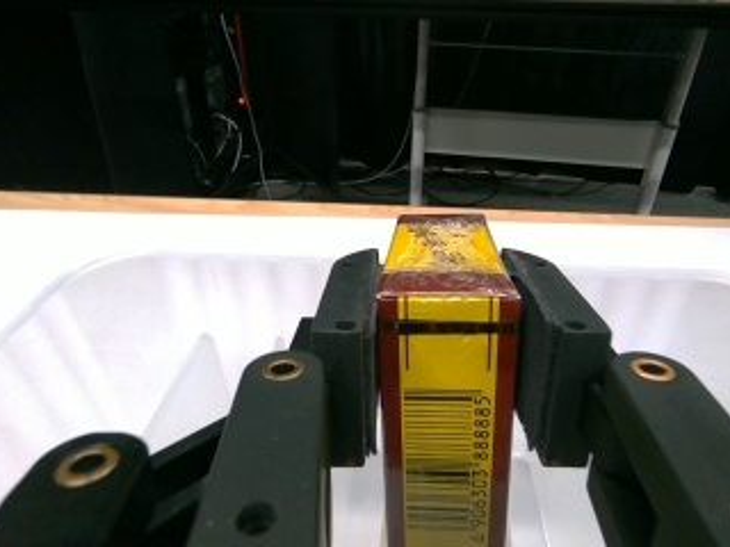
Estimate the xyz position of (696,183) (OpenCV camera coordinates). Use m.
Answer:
(1.415, -0.385, 2.018)

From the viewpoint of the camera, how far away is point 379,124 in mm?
1885

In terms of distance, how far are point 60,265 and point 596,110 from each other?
177.5cm

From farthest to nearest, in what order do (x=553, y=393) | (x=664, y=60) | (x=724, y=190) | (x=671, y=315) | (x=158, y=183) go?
(x=724, y=190)
(x=664, y=60)
(x=158, y=183)
(x=671, y=315)
(x=553, y=393)

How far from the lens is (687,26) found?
90.5 centimetres

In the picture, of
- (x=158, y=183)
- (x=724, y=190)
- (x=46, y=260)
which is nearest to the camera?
(x=46, y=260)

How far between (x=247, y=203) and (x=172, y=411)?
0.311m

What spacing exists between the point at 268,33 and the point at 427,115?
0.615 meters

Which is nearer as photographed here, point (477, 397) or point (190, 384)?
point (477, 397)

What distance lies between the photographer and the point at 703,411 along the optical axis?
0.058 m

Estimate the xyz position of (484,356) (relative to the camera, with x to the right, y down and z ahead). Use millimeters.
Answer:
(21, 14, 85)

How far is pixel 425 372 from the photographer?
0.287 feet

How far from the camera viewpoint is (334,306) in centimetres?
8.3

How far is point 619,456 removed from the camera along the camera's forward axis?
65 mm

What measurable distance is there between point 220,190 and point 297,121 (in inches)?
15.42

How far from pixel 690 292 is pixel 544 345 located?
0.119m

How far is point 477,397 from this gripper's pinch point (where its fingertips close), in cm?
2.9

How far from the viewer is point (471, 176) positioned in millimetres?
2079

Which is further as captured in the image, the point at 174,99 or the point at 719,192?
the point at 719,192

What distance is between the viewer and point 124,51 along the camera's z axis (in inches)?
46.36

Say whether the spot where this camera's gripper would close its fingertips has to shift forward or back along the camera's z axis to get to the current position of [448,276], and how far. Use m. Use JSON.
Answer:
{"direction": "back", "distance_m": 0.023}

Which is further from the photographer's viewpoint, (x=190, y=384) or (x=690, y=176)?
(x=690, y=176)

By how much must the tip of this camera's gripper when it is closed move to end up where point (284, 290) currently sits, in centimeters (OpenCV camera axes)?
(-4.4, 0.0, 6.6)

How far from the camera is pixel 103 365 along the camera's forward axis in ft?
0.583

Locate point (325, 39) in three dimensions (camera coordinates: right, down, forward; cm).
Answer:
(-12.1, -72.2, 153.5)

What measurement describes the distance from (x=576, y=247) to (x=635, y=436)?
0.310 m

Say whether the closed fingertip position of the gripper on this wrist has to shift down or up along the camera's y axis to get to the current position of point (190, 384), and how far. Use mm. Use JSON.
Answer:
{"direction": "down", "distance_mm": 31}
